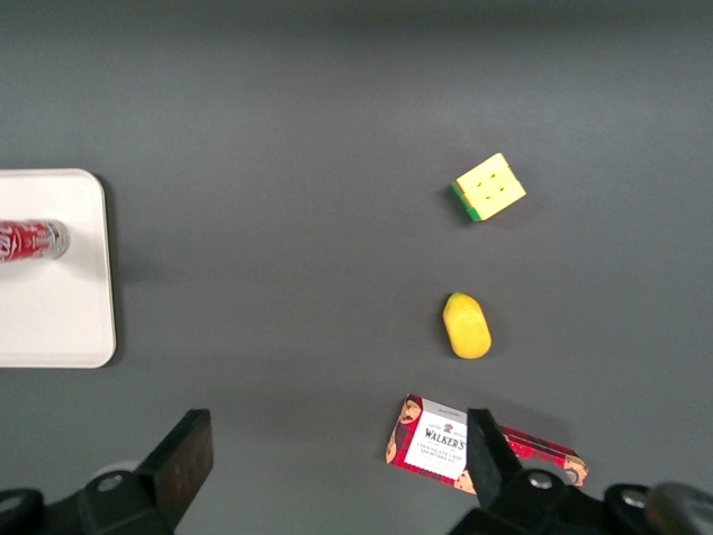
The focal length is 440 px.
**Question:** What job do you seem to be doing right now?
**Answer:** I seem to be handling objects on a tabletop, perhaps picking them up or moving them, though the exact goal isn't clear from this one photo.

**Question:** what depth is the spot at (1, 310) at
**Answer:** 60 centimetres.

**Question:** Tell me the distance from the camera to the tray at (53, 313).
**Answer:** 59 centimetres.

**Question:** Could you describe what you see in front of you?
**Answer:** I see a plain dark grey surface with a white tray at the left edge, holding a red and clear cylindrical item that is partly out of view. To the right are a cube with a yellow face and a green side, a rounded yellow object and a red tartan Walkers box. My two black gripper fingers reach in from the bottom, one of them in front of the box.

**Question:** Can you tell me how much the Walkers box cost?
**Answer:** I can't tell what the Walkers box cost from this photo.

